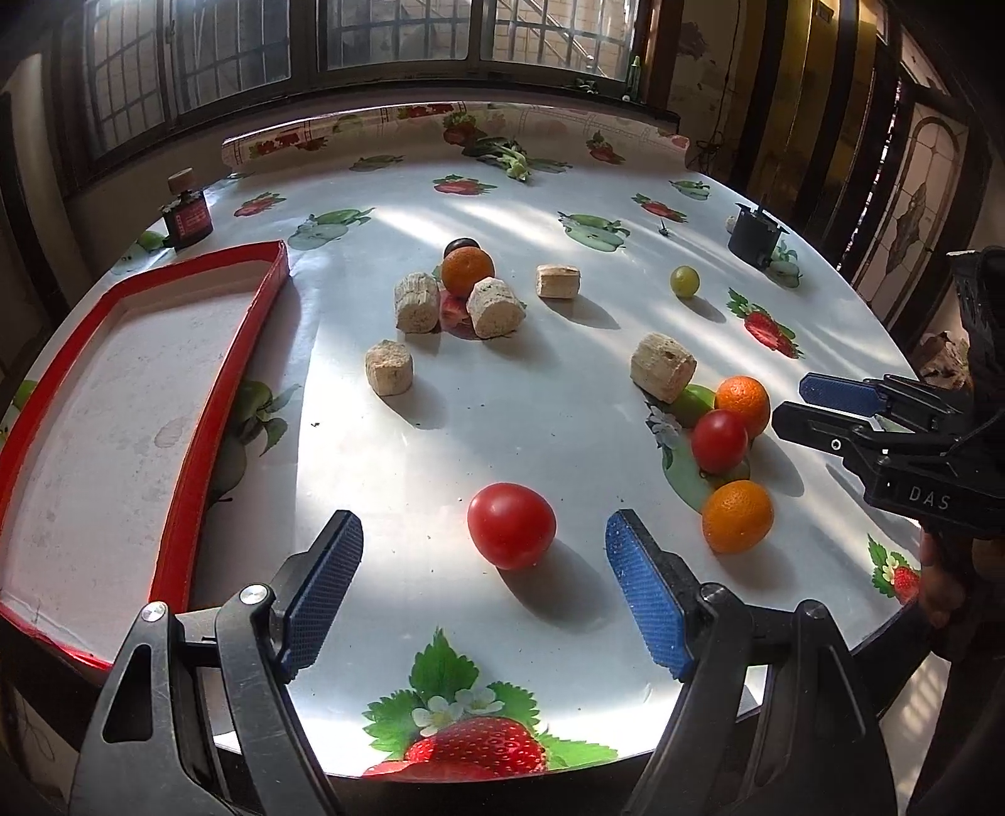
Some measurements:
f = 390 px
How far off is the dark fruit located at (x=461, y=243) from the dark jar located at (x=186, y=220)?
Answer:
34.3 centimetres.
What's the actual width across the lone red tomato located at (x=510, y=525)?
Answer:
3.4 centimetres.
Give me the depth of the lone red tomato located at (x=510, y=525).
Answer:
13.0 centimetres.
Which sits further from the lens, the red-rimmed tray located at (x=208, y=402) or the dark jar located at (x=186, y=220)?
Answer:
The dark jar.
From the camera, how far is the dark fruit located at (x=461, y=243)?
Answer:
26.4 centimetres.
